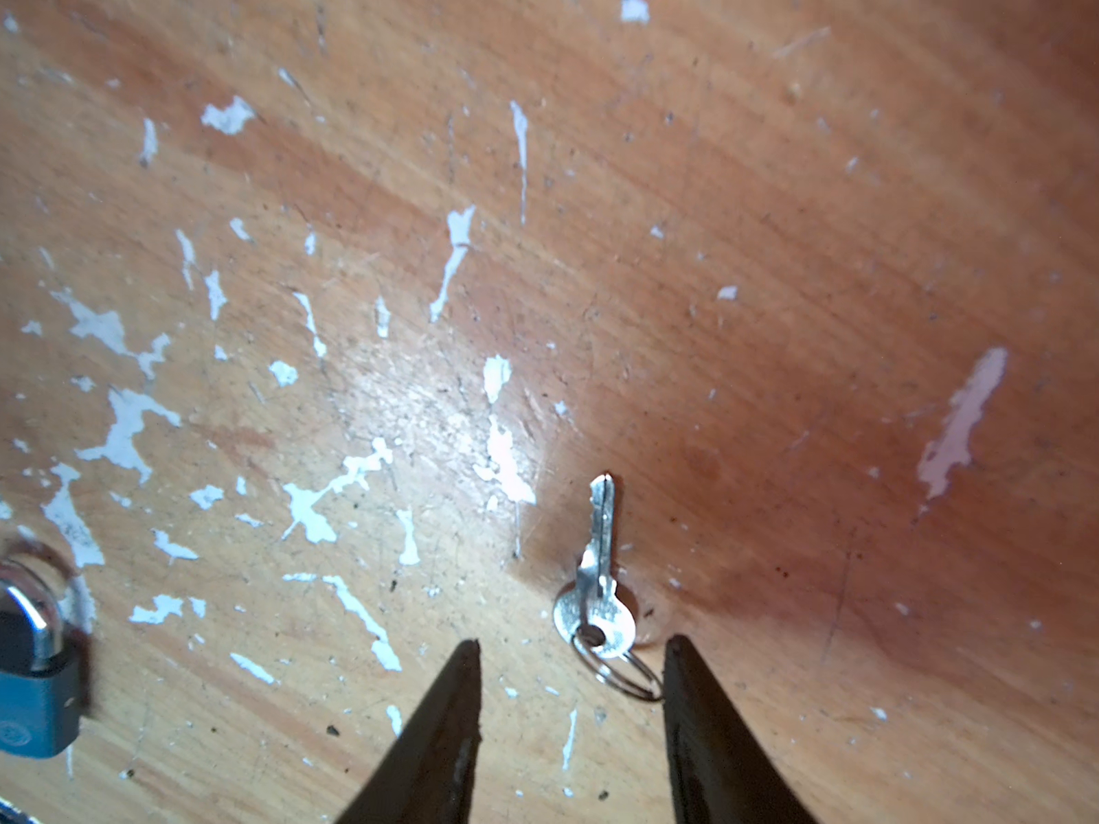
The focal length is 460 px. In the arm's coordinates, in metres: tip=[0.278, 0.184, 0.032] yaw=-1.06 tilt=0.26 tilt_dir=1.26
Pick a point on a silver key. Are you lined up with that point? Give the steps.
Silver key: pixel (597, 570)
Going straight down, the gripper lands at: (581, 600)
Gap right in the image ≈ 0.004 m
Gap up in the image ≈ 0.008 m
Image right, in the arm's axes = (cos(yaw), sin(yaw)) = (cos(-1.06), sin(-1.06)) = (0.489, -0.872)
Image up, in the arm's axes = (-sin(yaw), cos(yaw)) = (0.872, 0.489)
Move = gap right × image right + gap up × image up = 0.004 × (0.489, -0.872) + 0.008 × (0.872, 0.489) = (0.009, 0.000) m
Target = tip + move = (0.278, 0.184) + (0.009, 0.000) = (0.287, 0.184) m
Length of the move = √(0.009² + 0.000²) = 0.009 m
Lined up (within 0.02 m)? 0.009 < 0.02, so yes
